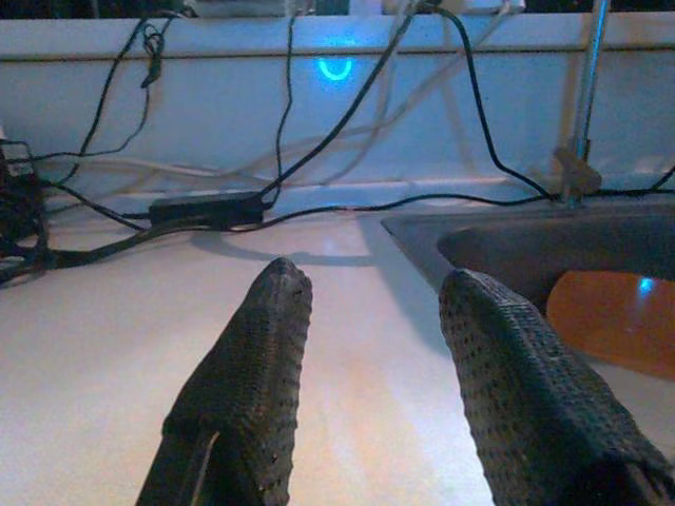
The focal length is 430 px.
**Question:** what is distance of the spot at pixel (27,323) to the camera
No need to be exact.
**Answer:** About 288mm.

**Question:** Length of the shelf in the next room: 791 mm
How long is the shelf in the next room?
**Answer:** The shelf in the next room is 791 mm long.

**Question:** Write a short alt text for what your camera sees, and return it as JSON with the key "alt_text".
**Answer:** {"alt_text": "Two dark, textured gripper fingers over a white surface, with black cables along the back and a grey basin holding an orange object on the right."}

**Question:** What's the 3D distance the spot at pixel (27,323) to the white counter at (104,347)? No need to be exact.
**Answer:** About 81mm.

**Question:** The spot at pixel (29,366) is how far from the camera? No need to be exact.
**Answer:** About 237mm.

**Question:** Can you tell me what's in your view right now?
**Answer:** I see my two dark, textured gripper fingers over a white surface, with black cables running along the back wall and a grey basin with something orange in it on the right.

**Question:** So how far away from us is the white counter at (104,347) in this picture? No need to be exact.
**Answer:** About 254mm.

